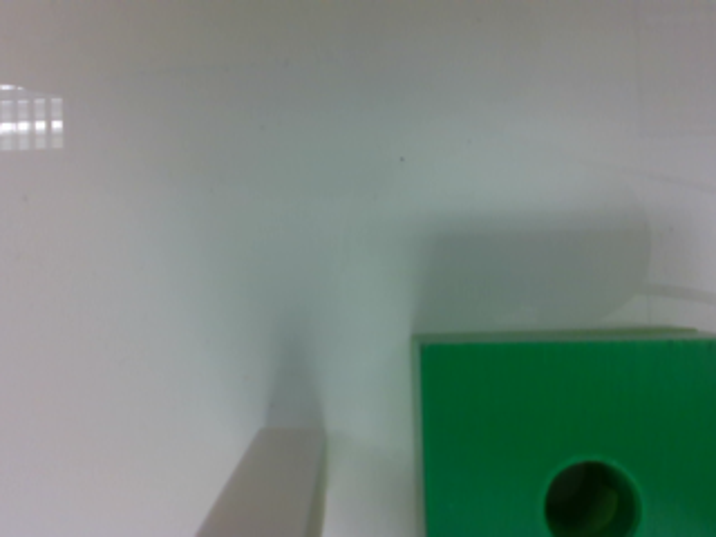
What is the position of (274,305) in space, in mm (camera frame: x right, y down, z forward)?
(-19, 8, 154)

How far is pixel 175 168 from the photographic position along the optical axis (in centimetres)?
15.4

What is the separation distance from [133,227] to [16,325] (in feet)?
0.110

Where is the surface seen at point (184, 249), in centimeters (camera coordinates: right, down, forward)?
(-3.9, -0.4, 15.4)

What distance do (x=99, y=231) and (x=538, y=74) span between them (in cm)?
10.4

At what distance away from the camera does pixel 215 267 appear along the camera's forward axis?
0.154 meters

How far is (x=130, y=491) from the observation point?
0.503ft

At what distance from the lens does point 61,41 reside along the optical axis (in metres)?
0.155

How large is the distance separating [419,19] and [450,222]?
46 millimetres

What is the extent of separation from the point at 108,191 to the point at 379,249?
62mm

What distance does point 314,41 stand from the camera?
15.4 centimetres

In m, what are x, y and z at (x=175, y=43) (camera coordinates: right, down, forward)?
(-0.041, -0.050, 0.154)

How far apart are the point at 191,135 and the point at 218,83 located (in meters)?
0.013

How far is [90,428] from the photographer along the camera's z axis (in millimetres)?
154

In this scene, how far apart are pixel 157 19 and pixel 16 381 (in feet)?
0.284

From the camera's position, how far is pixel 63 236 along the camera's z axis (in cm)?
15.4

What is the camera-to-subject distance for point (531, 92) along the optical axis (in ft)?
0.505

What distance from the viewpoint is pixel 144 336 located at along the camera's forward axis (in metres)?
0.154
